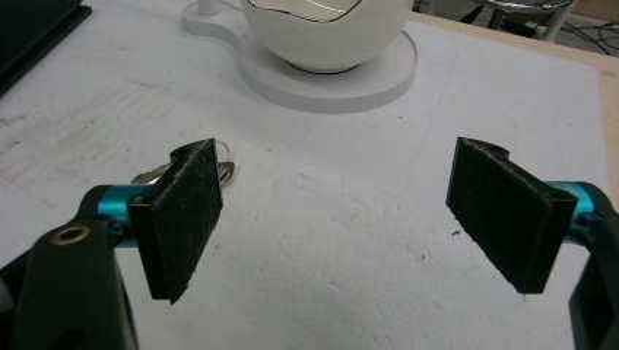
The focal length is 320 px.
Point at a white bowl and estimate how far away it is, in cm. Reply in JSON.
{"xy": [327, 34], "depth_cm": 21.2}
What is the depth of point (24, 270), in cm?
6.4
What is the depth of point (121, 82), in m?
0.276
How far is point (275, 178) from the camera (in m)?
0.209
